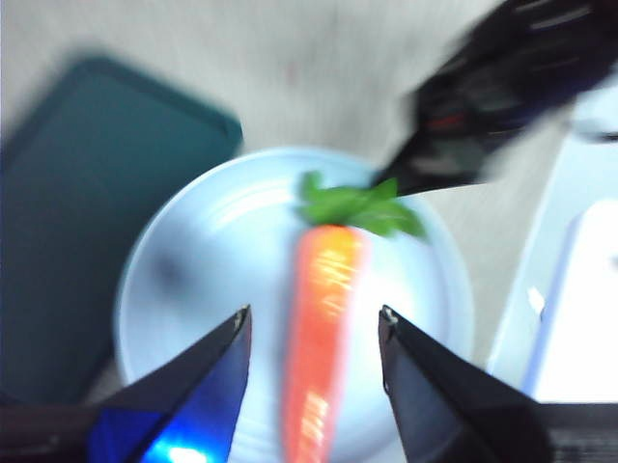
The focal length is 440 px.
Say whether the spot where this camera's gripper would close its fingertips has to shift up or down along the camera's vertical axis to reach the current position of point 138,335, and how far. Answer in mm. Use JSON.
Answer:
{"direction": "down", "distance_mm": 32}

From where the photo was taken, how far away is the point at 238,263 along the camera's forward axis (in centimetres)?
30.9

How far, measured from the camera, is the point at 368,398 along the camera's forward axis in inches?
11.19

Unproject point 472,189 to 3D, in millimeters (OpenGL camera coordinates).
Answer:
(134, 37, -378)

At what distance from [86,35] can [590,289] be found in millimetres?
474

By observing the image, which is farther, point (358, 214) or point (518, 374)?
point (518, 374)

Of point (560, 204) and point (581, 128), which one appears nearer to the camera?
point (560, 204)

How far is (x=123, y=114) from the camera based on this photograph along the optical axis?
358mm

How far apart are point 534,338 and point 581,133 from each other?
206mm

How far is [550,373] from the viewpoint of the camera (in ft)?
1.081

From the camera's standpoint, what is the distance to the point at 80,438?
5.2 centimetres

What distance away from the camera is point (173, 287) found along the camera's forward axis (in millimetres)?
294

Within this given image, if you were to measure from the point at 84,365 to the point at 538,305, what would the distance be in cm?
33.3

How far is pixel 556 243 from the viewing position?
0.369 m

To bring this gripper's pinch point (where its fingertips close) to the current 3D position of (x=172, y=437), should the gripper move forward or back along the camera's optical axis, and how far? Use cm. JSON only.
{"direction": "back", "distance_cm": 4.9}

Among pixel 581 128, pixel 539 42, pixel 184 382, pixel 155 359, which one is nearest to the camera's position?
pixel 184 382

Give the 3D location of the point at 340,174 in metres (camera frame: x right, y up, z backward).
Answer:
(0.017, 0.041, -0.308)

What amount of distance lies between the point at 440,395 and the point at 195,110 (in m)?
0.338

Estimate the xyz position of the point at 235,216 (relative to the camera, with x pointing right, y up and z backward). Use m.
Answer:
(-0.060, 0.011, -0.322)

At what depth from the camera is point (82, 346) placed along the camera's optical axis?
0.292 meters

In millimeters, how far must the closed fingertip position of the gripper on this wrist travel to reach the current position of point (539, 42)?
149

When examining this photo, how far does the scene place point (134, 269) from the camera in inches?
10.43

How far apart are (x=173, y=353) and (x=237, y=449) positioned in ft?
0.231

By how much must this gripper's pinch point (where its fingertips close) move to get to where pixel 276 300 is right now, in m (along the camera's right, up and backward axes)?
(-0.028, -0.017, -0.173)

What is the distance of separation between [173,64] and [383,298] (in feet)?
0.883

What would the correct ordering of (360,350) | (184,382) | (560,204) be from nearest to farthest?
1. (184,382)
2. (360,350)
3. (560,204)

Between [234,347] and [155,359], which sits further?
[155,359]
